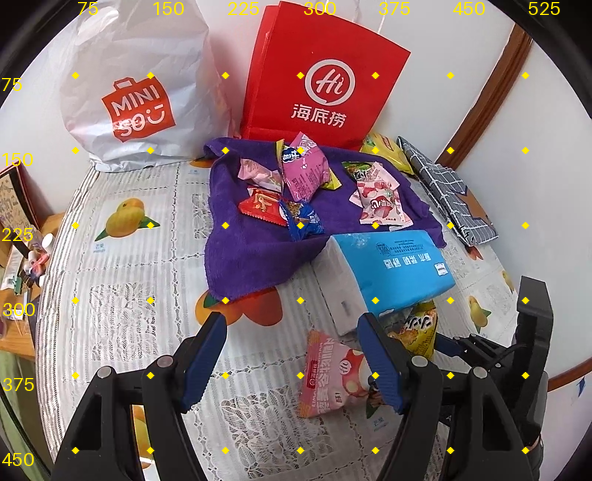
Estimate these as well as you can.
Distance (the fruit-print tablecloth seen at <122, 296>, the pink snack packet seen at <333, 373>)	0.21 meters
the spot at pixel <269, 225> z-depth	0.25 meters
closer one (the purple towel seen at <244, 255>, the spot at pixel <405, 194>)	the purple towel seen at <244, 255>
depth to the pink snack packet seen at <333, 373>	0.18 meters
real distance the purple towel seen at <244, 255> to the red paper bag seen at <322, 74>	0.30 meters
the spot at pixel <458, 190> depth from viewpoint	0.53 meters
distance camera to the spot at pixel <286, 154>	0.29 meters
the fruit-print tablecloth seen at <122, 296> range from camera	0.18 meters
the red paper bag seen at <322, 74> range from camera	0.26 meters
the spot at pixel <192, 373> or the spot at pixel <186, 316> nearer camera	the spot at pixel <192, 373>
